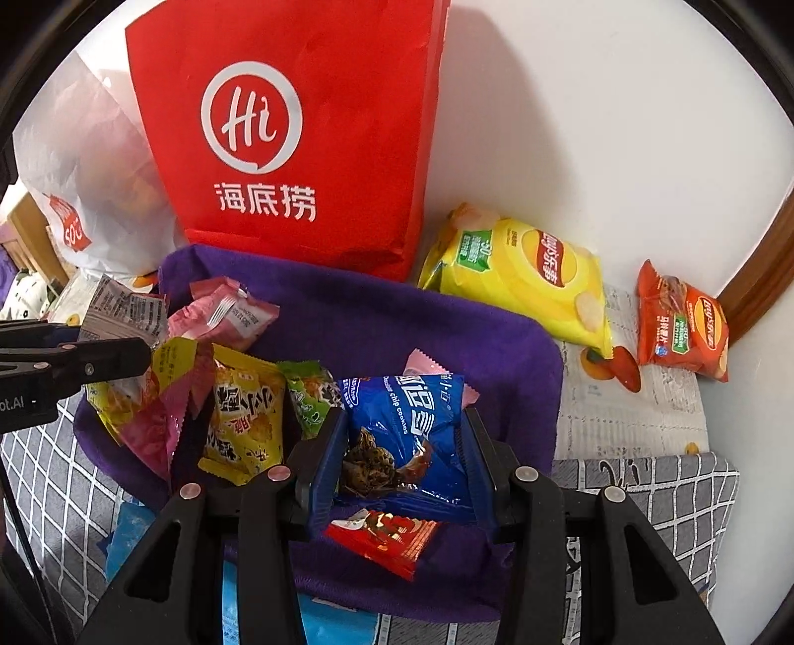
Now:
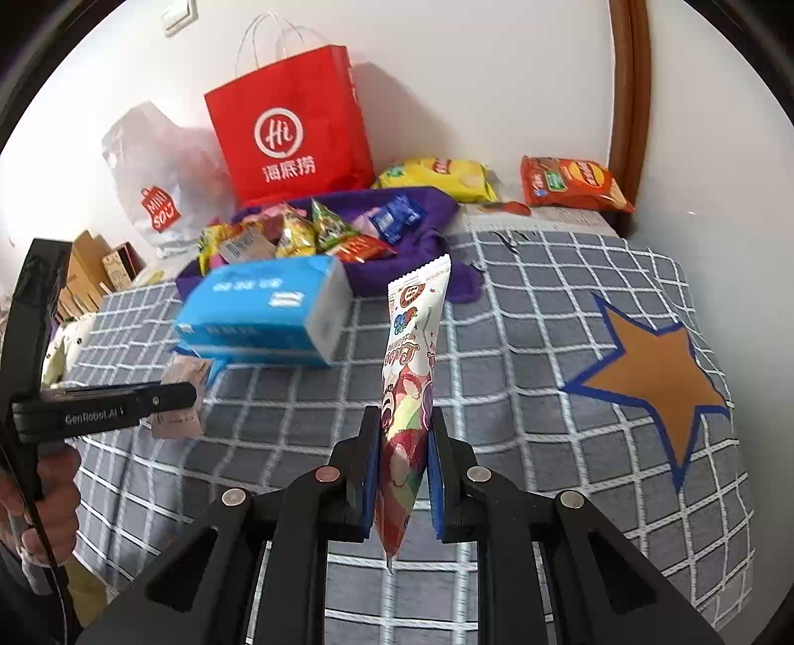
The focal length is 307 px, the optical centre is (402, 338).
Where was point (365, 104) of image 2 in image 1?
[446, 87]
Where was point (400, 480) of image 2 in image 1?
moved
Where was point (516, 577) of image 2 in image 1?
on the gripper
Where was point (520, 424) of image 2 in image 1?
out of view
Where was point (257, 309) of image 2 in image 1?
out of view
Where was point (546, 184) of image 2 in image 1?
[670, 339]
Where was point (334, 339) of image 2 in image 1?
out of view
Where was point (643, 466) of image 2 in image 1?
out of view
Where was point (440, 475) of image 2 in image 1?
on the gripper
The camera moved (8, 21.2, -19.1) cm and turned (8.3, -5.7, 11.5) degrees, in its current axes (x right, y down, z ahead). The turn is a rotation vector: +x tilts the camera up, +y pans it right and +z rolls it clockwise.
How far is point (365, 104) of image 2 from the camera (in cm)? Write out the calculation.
In image 1: (446, 87)
Lens distortion: too large to triangulate
Depth by eye: about 40.7 cm
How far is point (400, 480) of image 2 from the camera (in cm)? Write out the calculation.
In image 1: it moved, so can't triangulate
Depth by eye: about 9.3 cm
